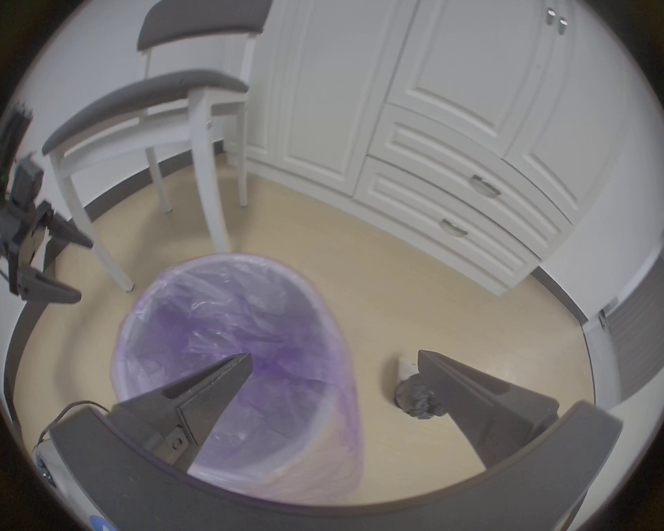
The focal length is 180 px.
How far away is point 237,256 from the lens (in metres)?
0.201

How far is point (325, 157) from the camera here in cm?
62.8

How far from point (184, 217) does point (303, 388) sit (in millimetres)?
734

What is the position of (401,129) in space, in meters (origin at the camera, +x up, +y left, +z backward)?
(0.419, -0.213, -0.450)

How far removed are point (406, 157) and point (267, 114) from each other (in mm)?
595

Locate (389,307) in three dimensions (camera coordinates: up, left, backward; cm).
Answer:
(-11.8, -16.5, -49.4)

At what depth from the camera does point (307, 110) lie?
0.525m

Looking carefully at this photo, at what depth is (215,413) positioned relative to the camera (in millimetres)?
53

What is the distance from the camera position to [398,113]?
420 mm

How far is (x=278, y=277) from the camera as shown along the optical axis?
20.4 cm

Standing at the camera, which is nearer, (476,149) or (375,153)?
(476,149)

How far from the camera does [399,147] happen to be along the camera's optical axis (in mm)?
490

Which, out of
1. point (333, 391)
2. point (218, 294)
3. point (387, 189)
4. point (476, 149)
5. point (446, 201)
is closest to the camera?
point (333, 391)

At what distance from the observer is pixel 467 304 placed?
0.566m

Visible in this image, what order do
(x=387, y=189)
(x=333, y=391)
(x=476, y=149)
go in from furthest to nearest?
1. (x=387, y=189)
2. (x=476, y=149)
3. (x=333, y=391)

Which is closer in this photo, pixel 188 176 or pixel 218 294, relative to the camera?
pixel 218 294

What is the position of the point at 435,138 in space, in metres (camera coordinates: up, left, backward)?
(0.381, -0.309, -0.418)

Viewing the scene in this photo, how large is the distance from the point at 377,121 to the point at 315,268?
508 millimetres

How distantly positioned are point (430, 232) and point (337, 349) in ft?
2.077

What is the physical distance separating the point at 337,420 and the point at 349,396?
24mm

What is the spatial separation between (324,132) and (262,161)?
369 millimetres

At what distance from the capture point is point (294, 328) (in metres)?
0.195

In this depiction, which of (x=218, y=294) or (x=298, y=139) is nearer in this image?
(x=218, y=294)
